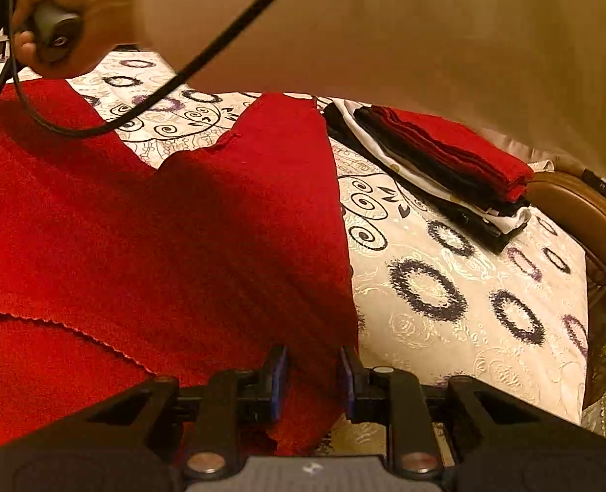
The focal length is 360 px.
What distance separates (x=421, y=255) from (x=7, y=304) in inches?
11.78

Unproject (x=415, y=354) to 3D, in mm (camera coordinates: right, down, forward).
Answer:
(68, 65, 205)

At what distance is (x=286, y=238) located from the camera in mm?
230

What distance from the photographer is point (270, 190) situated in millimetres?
267

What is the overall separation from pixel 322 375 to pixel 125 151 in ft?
0.753

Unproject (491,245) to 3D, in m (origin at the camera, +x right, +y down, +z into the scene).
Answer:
(0.214, -0.003, 0.373)

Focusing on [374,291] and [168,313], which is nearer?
[168,313]

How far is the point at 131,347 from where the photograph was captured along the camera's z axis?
13.8cm

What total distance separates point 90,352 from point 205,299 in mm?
64

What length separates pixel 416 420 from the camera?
0.071 meters

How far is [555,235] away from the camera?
56.6 cm

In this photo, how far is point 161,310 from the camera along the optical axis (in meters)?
0.160

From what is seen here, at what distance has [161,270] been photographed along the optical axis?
0.585 ft

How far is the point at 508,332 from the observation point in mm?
258

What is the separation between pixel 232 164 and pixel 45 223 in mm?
155

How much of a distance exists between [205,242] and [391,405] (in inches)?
5.91

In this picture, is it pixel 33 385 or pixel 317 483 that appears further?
pixel 33 385

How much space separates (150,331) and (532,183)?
4.229ft

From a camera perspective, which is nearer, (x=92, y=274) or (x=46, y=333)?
(x=46, y=333)

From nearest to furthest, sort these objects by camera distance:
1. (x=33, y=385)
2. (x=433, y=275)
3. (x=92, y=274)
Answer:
(x=33, y=385)
(x=92, y=274)
(x=433, y=275)

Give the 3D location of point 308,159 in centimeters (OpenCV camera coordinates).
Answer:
(0.5, -8.7, 35.6)

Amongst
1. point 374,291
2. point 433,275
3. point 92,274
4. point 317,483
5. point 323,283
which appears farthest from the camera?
point 433,275

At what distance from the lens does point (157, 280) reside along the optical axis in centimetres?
17.3
